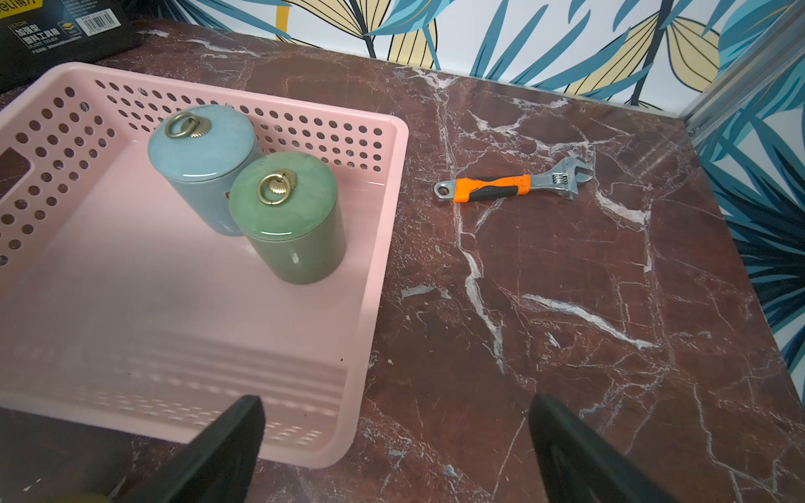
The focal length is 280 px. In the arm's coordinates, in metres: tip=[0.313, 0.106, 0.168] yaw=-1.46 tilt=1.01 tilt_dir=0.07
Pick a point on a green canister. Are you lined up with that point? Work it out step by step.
Green canister: at (283, 196)
Spot straight below the gripper: (382, 422)
Gap right in the image ≈ -0.078 m
Gap up in the image ≈ 0.125 m
Image right, in the arm's axes = (cos(yaw), sin(yaw)) = (cos(-1.46), sin(-1.46)) = (0.111, -0.994)
Image up, in the arm's axes = (-sin(yaw), cos(yaw)) = (0.994, 0.111)
Move = gap right * image right + gap up * image up = -0.078 * (0.111, -0.994) + 0.125 * (0.994, 0.111) = (0.116, 0.091) m
Target = tip + move = (0.313, 0.106) + (0.116, 0.091) = (0.429, 0.197) m
Length of the move = sqrt(0.116^2 + 0.091^2) = 0.147 m
Lined up (within 0.02 m)? 0.147 >= 0.02, so no
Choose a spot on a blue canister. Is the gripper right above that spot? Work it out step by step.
Blue canister: at (202, 145)
Spot straight below the gripper: (382, 422)
Gap right in the image ≈ -0.149 m
Gap up in the image ≈ 0.170 m
Image right, in the arm's axes = (cos(yaw), sin(yaw)) = (cos(-1.46), sin(-1.46)) = (0.111, -0.994)
Image up, in the arm's axes = (-sin(yaw), cos(yaw)) = (0.994, 0.111)
Move = gap right * image right + gap up * image up = -0.149 * (0.111, -0.994) + 0.170 * (0.994, 0.111) = (0.152, 0.167) m
Target = tip + move = (0.313, 0.106) + (0.152, 0.167) = (0.465, 0.273) m
Length of the move = sqrt(0.152^2 + 0.167^2) = 0.226 m
Lined up (within 0.02 m)? 0.226 >= 0.02, so no
